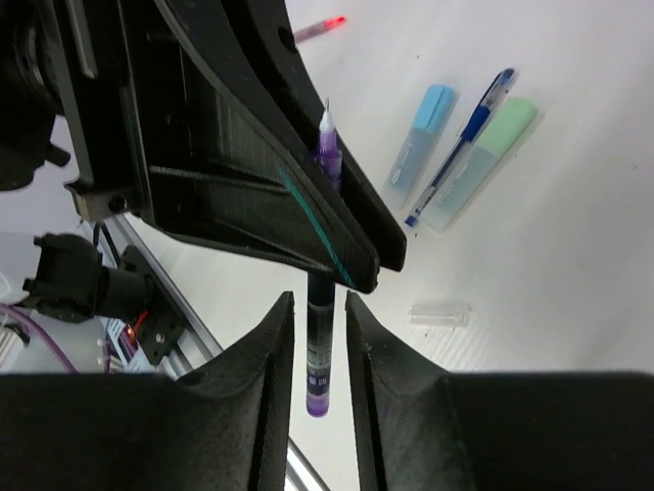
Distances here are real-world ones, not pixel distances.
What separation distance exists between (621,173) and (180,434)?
1.015 feet

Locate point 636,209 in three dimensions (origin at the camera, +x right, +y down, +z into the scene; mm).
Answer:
(196, -24, 249)

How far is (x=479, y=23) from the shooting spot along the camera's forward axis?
35.7cm

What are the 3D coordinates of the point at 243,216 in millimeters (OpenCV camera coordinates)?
(-26, -10, 128)

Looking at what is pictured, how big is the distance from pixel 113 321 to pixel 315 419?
365 millimetres

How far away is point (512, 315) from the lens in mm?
273

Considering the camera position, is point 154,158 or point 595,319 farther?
point 595,319

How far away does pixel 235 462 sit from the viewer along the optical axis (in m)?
0.062

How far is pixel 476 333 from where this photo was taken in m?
0.282

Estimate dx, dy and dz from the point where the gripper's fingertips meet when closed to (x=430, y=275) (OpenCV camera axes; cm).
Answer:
(8.5, 0.2, 16.6)

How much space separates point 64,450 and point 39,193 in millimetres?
799

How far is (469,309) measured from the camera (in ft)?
0.951

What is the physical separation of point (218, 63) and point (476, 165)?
0.250m

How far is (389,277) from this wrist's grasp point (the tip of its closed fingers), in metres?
0.195

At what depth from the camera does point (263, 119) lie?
106 millimetres

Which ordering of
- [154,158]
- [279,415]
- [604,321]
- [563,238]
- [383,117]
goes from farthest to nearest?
1. [383,117]
2. [563,238]
3. [604,321]
4. [154,158]
5. [279,415]

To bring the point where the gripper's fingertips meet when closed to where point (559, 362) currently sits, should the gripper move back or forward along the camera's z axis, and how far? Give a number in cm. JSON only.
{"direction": "forward", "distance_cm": 10.0}

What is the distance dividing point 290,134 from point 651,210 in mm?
251

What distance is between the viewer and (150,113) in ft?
0.395

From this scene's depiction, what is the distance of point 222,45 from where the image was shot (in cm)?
10.7

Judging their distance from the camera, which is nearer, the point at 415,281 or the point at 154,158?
the point at 154,158

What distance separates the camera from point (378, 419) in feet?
0.227

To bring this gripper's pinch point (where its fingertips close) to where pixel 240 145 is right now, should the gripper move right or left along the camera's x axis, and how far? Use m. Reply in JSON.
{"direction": "left", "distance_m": 0.023}

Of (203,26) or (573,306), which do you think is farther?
(573,306)

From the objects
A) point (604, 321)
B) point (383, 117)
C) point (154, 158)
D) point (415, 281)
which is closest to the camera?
point (154, 158)

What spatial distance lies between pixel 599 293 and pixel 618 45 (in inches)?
7.13

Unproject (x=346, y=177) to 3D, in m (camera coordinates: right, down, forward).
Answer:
(0.007, -0.021, 0.120)
